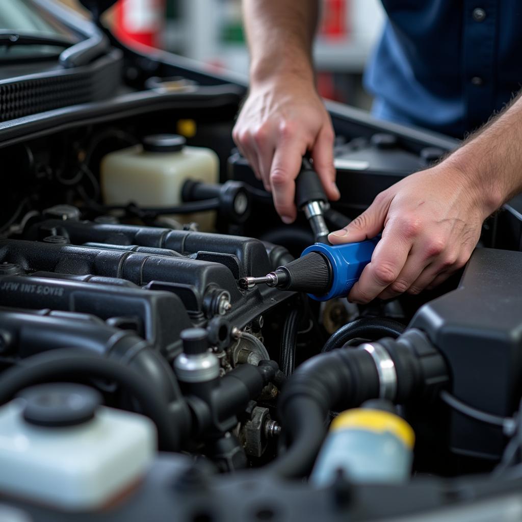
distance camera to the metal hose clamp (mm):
954
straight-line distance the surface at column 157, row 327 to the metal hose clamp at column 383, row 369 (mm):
210
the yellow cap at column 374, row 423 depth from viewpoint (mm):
815
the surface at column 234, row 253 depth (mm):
1160
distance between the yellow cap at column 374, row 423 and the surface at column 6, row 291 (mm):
422
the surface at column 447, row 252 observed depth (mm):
1172
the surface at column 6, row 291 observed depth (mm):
1049
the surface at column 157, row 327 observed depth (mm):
985
